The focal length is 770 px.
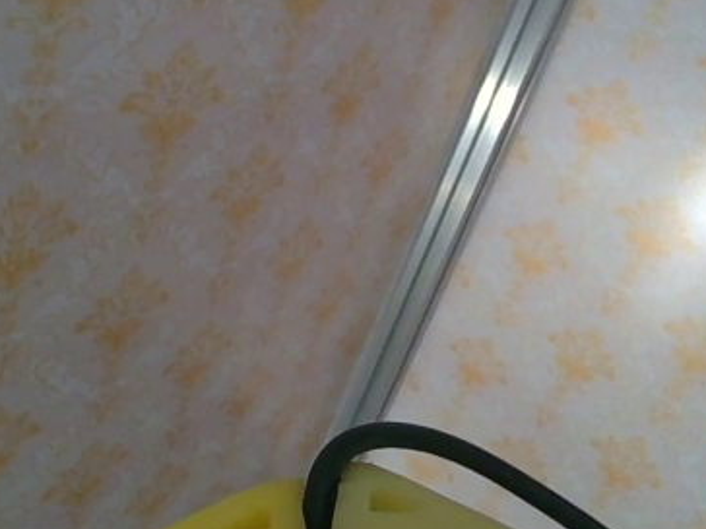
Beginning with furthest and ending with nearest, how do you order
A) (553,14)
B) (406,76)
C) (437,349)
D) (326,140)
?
(437,349), (553,14), (406,76), (326,140)

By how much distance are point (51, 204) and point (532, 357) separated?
17.86 inches

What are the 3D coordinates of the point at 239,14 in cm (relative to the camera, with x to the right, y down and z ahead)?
(-5.2, -11.5, 34.3)

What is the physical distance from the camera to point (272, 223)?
46.3 cm

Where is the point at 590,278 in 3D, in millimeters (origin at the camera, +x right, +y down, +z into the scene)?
(187, 10, 612)

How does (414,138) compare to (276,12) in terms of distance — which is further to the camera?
(414,138)

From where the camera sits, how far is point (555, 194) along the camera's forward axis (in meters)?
0.612

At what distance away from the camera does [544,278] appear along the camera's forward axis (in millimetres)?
635

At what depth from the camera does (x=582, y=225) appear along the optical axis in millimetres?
606

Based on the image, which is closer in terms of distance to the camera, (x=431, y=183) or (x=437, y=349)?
(x=431, y=183)

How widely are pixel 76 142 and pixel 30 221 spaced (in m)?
0.039

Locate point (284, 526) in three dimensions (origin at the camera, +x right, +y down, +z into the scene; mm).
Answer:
(-7, 26, 78)

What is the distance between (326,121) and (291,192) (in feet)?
0.160

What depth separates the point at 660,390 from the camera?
1.979 ft

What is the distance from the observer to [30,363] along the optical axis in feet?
1.181

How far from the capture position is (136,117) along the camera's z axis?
328 mm

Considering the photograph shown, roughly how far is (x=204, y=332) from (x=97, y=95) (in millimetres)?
202

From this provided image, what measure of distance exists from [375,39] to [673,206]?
26.7cm

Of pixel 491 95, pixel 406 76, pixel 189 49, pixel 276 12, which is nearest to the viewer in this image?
pixel 189 49

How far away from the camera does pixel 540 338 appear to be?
2.135ft

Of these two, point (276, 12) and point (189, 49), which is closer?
point (189, 49)

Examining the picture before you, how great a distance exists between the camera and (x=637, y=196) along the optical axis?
0.577 m

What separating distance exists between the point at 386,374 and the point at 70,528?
1.076 ft
